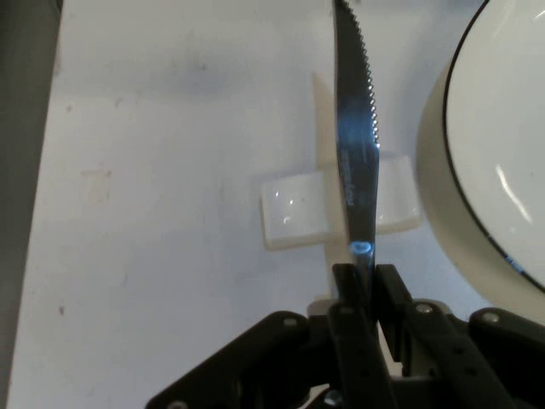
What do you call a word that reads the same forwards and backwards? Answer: A palindrome
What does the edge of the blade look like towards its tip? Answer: Serrated, with small teeth
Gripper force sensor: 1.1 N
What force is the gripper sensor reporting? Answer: 1.1 N
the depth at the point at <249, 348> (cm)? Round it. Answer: ~12 centimeters
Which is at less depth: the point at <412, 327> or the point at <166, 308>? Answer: the point at <412, 327>
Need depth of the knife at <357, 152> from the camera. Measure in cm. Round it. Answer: ~18 centimeters
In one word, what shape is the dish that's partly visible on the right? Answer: Round
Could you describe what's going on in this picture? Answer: A black robotic gripper is holding a shiny metal knife above a white, slightly marked surface. Beneath the knife is a small glossy white block, and part of a white dish with a dark rim shows on the right.
